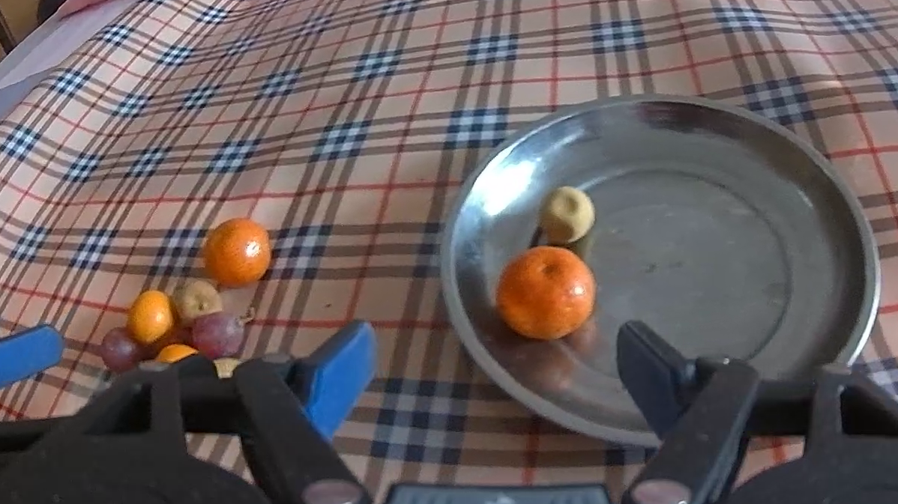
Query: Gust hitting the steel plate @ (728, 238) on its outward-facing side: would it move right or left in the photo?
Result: left
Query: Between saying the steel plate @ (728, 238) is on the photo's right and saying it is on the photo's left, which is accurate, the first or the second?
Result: the first
